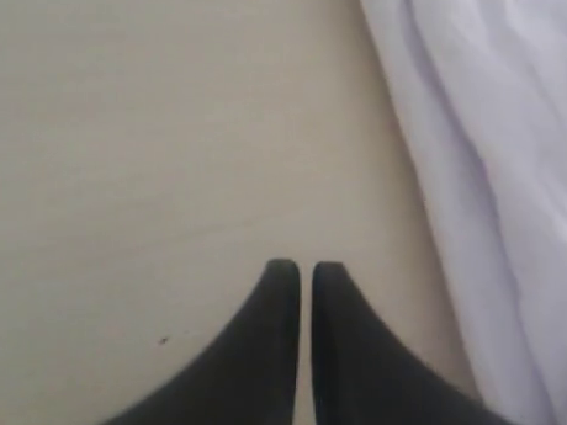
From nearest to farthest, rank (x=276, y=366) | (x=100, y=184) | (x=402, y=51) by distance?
1. (x=276, y=366)
2. (x=100, y=184)
3. (x=402, y=51)

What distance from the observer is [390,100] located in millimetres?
213

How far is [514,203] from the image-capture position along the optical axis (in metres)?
0.24

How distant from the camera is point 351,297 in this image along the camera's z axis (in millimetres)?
98

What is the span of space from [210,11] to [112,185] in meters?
0.06

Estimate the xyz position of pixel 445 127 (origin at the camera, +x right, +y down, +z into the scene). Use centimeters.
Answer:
(6.1, -3.2, 22.5)

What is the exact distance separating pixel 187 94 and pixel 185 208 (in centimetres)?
3.3

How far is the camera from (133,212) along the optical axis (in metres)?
0.17

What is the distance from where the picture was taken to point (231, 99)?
0.18 metres

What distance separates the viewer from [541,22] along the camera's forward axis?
0.24 meters

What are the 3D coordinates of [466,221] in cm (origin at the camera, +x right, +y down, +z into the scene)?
(6.9, 0.3, 22.6)

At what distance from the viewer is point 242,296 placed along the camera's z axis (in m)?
0.18

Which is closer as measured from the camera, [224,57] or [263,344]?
[263,344]

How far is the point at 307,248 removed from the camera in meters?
0.19

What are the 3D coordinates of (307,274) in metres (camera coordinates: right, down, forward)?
(0.004, 0.011, 0.106)

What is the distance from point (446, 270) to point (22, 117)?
0.481 feet

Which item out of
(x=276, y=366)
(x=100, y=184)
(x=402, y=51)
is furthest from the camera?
(x=402, y=51)

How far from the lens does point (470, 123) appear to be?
0.740 feet

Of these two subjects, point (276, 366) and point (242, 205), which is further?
point (242, 205)

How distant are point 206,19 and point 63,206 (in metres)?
0.07

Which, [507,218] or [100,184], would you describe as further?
[507,218]

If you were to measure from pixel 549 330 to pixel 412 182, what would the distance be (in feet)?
0.28

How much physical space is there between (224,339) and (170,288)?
8.7 cm
